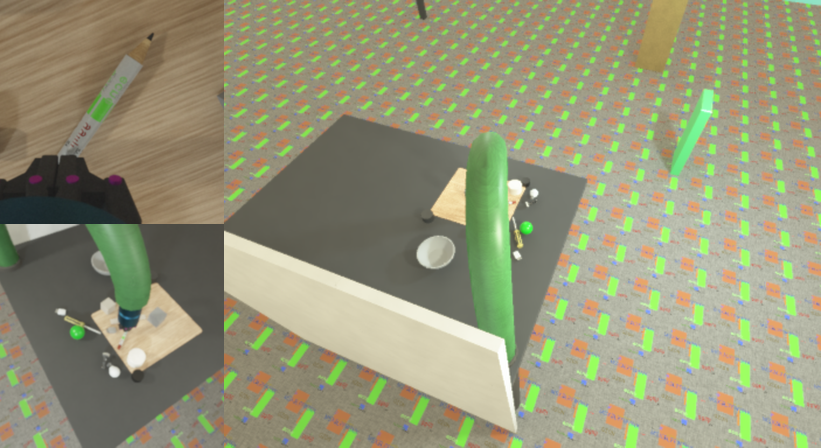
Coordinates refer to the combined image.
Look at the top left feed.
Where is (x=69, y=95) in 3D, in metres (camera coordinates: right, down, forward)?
(-0.020, -0.008, 0.126)

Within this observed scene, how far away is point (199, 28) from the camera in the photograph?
0.409 feet

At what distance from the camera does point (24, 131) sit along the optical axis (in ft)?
0.420

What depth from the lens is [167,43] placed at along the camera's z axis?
0.125 metres

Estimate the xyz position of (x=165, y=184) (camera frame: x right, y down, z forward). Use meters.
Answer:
(0.029, 0.039, 0.148)

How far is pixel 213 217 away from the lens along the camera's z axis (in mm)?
160

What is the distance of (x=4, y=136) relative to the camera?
0.127 meters

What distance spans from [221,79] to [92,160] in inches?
2.88

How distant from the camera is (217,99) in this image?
0.449ft

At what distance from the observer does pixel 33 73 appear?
120 millimetres

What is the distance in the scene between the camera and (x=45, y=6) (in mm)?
112
